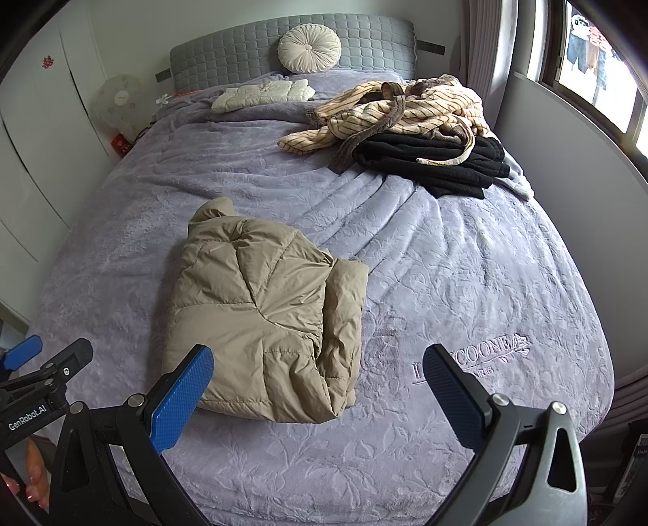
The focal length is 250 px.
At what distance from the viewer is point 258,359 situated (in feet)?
0.863

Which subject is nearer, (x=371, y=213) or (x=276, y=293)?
(x=276, y=293)

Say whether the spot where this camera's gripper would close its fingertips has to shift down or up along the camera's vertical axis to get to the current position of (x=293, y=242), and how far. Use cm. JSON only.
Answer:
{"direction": "up", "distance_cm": 8.6}

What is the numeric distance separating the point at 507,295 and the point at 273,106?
0.962 m

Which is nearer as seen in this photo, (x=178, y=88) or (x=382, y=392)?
(x=382, y=392)

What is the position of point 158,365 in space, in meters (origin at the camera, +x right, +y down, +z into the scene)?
(-0.255, 0.142, 0.318)

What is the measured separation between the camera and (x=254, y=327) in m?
0.290

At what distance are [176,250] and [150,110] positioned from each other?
1.600 m

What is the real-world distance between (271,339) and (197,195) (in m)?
0.474

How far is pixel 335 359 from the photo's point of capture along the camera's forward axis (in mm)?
284

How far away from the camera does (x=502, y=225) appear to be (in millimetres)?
477

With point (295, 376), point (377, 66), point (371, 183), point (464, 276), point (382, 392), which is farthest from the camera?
point (377, 66)

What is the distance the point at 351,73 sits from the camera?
0.988 m

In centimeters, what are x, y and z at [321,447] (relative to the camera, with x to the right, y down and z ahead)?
(0.2, 23.0, 27.9)

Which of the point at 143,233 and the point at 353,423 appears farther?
the point at 143,233

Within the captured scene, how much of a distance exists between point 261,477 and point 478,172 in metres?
0.786

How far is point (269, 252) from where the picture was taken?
0.354 meters

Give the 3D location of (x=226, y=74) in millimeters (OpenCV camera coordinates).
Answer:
(-557, -1203, 1051)

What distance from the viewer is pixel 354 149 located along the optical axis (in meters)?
0.580

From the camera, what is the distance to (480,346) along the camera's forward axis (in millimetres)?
344

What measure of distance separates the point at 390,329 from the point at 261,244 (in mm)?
234

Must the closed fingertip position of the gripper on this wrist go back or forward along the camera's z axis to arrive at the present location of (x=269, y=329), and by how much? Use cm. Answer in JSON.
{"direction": "forward", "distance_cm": 16.1}

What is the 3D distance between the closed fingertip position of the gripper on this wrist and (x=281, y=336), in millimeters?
164

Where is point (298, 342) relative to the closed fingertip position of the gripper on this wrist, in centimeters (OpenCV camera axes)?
(-2.5, 3.9, 14.7)

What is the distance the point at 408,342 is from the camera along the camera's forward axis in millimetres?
361

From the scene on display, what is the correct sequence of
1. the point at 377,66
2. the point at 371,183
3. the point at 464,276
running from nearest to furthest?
1. the point at 464,276
2. the point at 371,183
3. the point at 377,66

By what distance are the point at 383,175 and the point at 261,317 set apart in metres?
0.474
